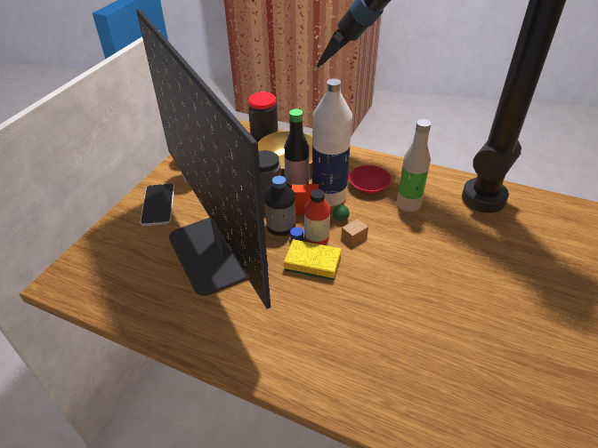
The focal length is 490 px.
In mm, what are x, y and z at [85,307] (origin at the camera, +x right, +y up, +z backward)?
(-441, -172, -1004)

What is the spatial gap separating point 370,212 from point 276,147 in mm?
356

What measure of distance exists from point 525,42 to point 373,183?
47.7 cm

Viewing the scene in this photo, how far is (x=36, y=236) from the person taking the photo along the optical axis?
48.53 inches

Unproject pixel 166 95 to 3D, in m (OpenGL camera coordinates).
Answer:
(-0.270, 0.263, -0.999)

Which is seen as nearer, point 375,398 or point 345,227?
point 375,398

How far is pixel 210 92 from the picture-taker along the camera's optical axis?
2.373 ft

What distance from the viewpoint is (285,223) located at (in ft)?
3.697

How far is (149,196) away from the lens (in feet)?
4.099

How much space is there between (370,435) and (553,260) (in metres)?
0.582

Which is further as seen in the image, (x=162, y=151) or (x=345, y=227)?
(x=162, y=151)

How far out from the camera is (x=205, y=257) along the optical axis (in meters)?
1.091

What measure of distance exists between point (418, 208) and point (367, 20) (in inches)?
18.09

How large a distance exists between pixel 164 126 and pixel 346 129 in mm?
427

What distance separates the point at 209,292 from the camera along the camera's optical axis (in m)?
1.019

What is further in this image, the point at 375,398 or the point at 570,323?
the point at 570,323

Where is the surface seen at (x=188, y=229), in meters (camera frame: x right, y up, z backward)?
(-0.262, -0.014, -1.156)

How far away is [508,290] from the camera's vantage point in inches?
40.53

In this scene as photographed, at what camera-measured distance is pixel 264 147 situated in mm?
1371

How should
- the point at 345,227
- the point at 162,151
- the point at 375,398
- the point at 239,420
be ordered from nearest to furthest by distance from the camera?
1. the point at 375,398
2. the point at 345,227
3. the point at 162,151
4. the point at 239,420

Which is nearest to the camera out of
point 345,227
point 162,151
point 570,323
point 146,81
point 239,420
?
point 570,323

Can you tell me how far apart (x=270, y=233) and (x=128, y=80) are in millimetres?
645

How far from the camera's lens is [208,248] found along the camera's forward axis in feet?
3.644
